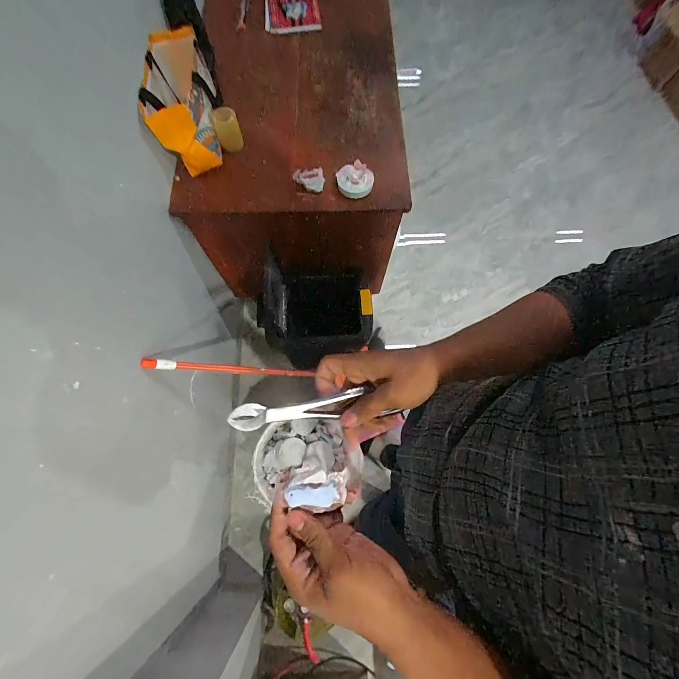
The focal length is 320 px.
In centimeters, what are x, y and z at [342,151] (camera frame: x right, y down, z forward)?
(0.7, -56.0, 96.2)

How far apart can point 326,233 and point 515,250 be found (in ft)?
3.53

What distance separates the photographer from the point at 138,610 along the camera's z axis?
656 millimetres

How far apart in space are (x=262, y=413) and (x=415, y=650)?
23.1 centimetres

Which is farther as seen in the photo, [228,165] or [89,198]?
[228,165]

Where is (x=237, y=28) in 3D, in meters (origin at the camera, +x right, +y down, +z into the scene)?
(-0.373, -1.132, 1.172)

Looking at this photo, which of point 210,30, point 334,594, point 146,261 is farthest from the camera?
point 210,30

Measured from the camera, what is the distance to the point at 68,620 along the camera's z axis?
52.6 centimetres

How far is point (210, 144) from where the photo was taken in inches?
33.74

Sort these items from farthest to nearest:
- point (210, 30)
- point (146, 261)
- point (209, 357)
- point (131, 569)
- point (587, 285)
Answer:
point (210, 30) > point (209, 357) > point (146, 261) > point (131, 569) > point (587, 285)

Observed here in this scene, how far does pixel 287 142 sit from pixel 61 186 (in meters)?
0.61

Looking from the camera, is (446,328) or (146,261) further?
(446,328)

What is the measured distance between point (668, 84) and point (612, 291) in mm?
2254

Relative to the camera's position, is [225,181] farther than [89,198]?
Yes

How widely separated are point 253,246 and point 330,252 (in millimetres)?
251

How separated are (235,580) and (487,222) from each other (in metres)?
1.82

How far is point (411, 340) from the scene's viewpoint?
152.9 cm

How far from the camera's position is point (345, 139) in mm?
917

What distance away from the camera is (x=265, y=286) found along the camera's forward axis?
42.17 inches

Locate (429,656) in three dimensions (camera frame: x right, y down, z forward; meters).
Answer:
(0.071, 0.252, 0.260)

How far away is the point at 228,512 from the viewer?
3.753 ft

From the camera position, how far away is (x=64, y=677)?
48.9cm

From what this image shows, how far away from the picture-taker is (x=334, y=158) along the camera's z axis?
99.6 cm
